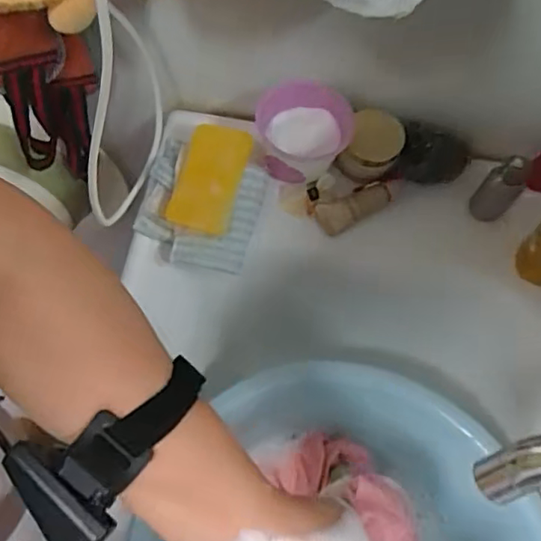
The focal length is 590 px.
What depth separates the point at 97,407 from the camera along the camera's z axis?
297 mm

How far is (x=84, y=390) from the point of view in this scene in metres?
0.29

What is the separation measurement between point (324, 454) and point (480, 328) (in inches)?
7.97

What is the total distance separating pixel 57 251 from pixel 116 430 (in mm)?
97

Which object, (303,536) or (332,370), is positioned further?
(332,370)

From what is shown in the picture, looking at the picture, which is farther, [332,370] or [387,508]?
[332,370]

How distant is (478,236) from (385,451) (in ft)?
0.72

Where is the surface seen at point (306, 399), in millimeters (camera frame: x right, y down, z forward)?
(30, 113, 536)

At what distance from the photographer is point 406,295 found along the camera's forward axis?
2.020ft

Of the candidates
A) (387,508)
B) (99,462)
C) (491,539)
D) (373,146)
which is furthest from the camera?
(373,146)

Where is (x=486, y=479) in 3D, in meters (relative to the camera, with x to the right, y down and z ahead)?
(0.109, 0.106, 0.328)

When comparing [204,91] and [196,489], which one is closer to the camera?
[196,489]

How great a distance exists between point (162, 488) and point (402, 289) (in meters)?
0.37

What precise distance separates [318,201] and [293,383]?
0.17m

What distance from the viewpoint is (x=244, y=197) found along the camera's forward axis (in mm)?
545

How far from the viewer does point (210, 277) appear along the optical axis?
56.4 centimetres

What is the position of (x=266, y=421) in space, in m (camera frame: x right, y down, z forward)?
(-0.005, 0.132, 0.537)

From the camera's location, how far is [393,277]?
608mm

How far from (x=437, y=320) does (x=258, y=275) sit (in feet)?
0.62

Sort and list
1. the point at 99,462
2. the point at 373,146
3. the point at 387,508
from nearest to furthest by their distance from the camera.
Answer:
the point at 99,462 < the point at 387,508 < the point at 373,146

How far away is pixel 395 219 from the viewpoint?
581 mm

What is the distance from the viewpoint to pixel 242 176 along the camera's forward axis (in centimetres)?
54.0

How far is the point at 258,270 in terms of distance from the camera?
58.1 centimetres
